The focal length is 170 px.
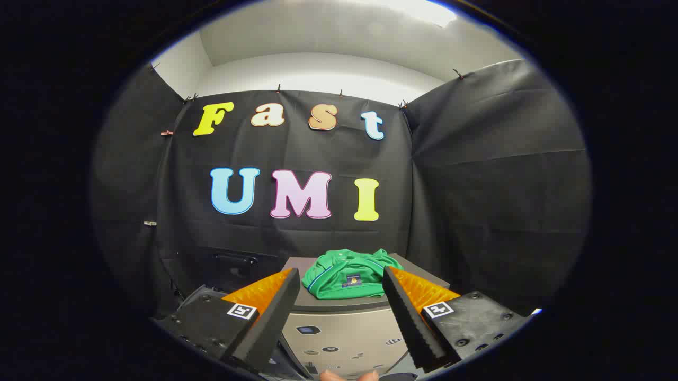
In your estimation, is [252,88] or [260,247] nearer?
[260,247]

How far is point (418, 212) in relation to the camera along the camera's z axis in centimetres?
102.1

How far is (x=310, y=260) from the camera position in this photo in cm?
51.9

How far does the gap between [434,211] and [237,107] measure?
1.529 metres

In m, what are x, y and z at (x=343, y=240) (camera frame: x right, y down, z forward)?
(-0.001, 0.291, 1.001)

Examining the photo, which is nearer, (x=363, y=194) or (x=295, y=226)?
(x=295, y=226)

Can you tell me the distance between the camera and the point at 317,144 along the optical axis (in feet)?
3.385

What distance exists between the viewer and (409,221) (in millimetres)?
1085

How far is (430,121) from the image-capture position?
905mm

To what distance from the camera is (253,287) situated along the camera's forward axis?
0.099 meters

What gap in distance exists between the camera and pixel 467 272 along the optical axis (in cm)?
60.8

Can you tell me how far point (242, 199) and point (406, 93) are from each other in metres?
1.601

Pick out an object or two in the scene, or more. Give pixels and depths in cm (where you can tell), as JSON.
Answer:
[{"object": "green garment", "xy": [347, 275], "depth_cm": 31.3}, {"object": "washing machine", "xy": [344, 330]}]

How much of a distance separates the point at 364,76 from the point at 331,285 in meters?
1.663

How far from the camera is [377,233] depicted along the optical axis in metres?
1.048

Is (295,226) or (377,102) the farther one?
(377,102)

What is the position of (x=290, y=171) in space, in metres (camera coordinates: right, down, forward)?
(-0.310, -0.174, 0.969)

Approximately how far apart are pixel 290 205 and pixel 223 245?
0.495 meters
